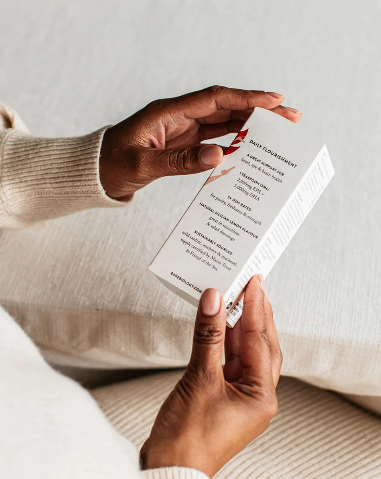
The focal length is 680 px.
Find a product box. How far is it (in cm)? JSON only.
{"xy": [244, 211], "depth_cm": 43.1}
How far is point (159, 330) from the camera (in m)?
0.537
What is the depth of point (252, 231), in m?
0.427
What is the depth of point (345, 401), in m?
0.584
